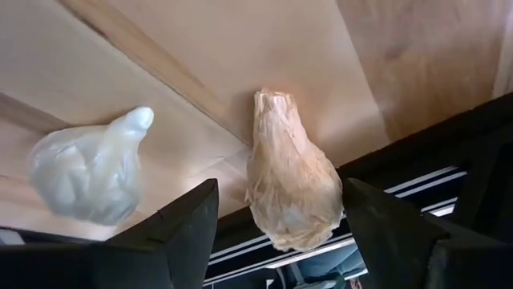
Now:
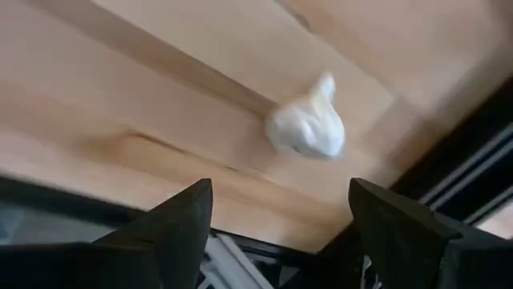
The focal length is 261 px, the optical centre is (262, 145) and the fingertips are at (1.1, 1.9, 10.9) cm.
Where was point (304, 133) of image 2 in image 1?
[60, 188]
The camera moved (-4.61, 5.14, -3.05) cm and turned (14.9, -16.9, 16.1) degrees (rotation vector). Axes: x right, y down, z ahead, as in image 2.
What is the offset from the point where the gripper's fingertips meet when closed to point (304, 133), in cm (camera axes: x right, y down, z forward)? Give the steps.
Same point in image 1: (60, 188)
Lens distortion: small
Corrected for the turn = (60, 188) rotated by (-14.9, 16.9, -16.1) degrees = (176, 292)
Disparity in y = 292 − 133 = 159 px
Pixels from centre = 292 − 145 = 147 px
Depth = (focal length × move down − pixels from centre × move ahead) ÷ disparity = (261 × 5.14 − 147 × (-3.05)) ÷ 159 = (1341.54 − (-448.35)) ÷ 159 = 1789.89 ÷ 159 = 11.3 cm
Right of the camera = (x − centre x) × depth ÷ focal length = (304 − 262) × 11.3 ÷ 261 = 1.8 cm
Down from the camera = (y − centre y) × depth ÷ focal length = (133 − 145) × 11.3 ÷ 261 = -0.5 cm
Offset = (right, down, depth) − fingertips = (1.8, -0.5, 11.3) − (1.1, 1.9, 10.9) = (0.7, -2.4, 0.4) cm
If I closed now, would that point be between the fingertips? no
